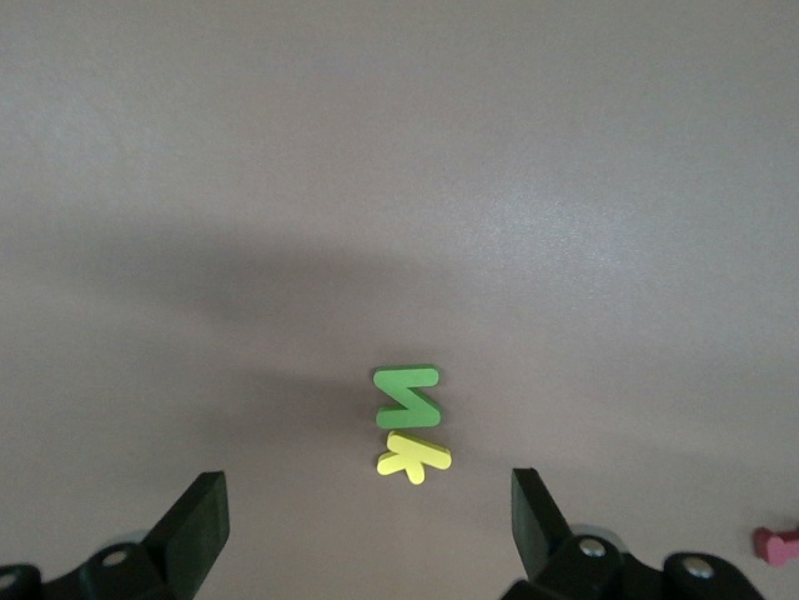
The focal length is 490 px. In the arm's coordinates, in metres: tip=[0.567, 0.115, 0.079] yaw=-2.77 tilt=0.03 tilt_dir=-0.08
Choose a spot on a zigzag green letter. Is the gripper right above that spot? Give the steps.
Zigzag green letter: at (407, 394)
Where the gripper would land: (383, 404)
Error right in the image ≈ 0.012 m
Error up in the image ≈ 0.006 m
Image right, in the arm's axes = (cos(yaw), sin(yaw)) = (cos(-2.77), sin(-2.77)) = (-0.932, -0.363)
Image up, in the arm's axes = (-sin(yaw), cos(yaw)) = (0.363, -0.932)
Move = error right × image right + error up × image up = 0.012 × (-0.932, -0.363) + 0.006 × (0.363, -0.932) = (-0.009, -0.010) m
Goal = tip + move = (0.567, 0.115) + (-0.009, -0.010) = (0.558, 0.105) m
Distance to move = √((-0.009)² + (-0.010)²) = 0.013 m
Lined up (within 0.02 m)? 0.013 < 0.02, so yes
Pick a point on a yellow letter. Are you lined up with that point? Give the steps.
Yellow letter: at (415, 458)
Where the gripper would land: (383, 404)
Error right in the image ≈ 0.015 m
Error up in the image ≈ -0.027 m
Image right, in the arm's axes = (cos(yaw), sin(yaw)) = (cos(-2.77), sin(-2.77)) = (-0.932, -0.363)
Image up, in the arm's axes = (-sin(yaw), cos(yaw)) = (0.363, -0.932)
Move = error right × image right + error up × image up = 0.015 × (-0.932, -0.363) + (-0.027) × (0.363, -0.932) = (-0.024, 0.020) m
Goal = tip + move = (0.567, 0.115) + (-0.024, 0.020) = (0.543, 0.135) m
Distance to move = √((-0.024)² + 0.020²) = 0.031 m
Lined up (within 0.02 m)? 0.031 ≥ 0.02, so no
